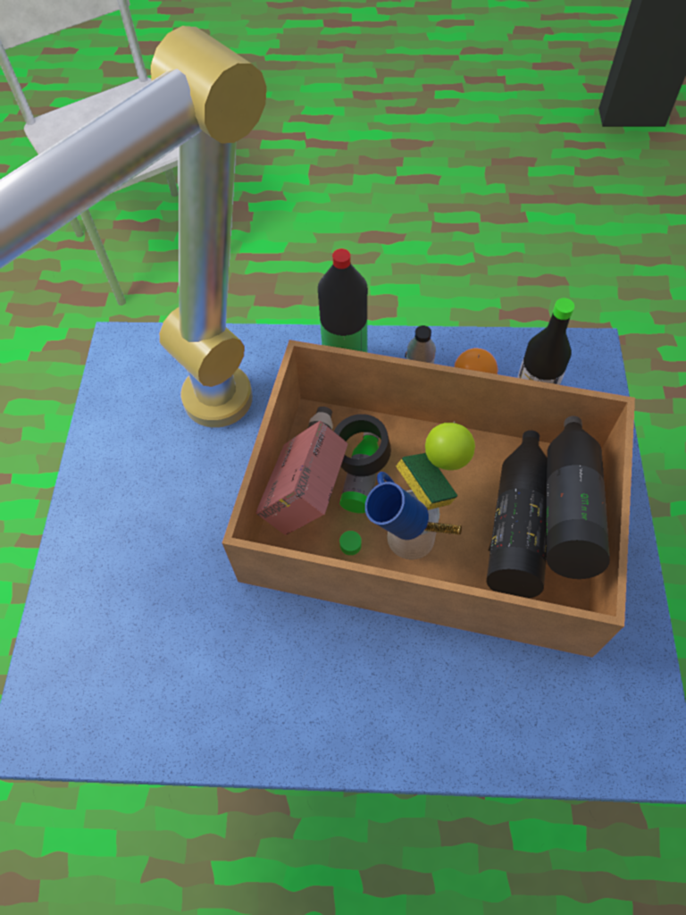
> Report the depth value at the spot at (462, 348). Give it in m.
1.53 m.
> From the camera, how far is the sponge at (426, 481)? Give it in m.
1.22 m.
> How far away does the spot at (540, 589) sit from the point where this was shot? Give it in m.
1.16 m.
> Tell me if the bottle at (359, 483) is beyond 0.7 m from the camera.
Yes.
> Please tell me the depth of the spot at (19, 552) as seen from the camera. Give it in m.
2.11 m.
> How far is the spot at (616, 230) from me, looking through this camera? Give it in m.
2.66 m.
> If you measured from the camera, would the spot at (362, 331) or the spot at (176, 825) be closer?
The spot at (362, 331).
